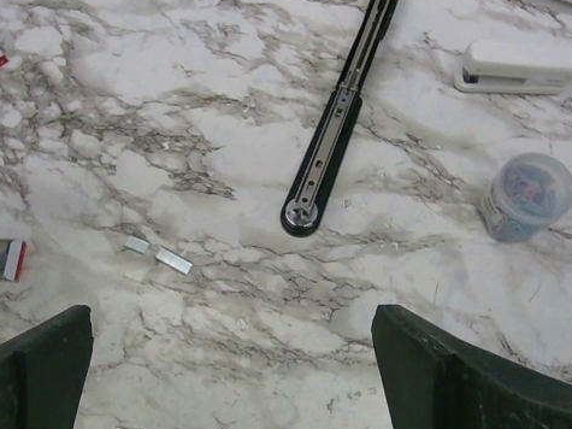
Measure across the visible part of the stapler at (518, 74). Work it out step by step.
Actual span ≈ 4.4 cm
Edge pixels: (518, 93), (520, 44)
Apparent span = √((520 - 518)² + (93 - 44)²) = 49 px
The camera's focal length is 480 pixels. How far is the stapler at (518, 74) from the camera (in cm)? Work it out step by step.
Distance from the camera = focal length · actual span / apparent span = 480 · 4.4 / 49 = 43.1 cm
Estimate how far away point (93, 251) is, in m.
0.441
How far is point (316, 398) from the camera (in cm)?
38.9
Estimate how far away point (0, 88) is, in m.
0.504
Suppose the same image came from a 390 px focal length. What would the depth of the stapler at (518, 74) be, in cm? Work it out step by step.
Distance from the camera = focal length · actual span / apparent span = 390 · 4.4 / 49 = 35.0 cm
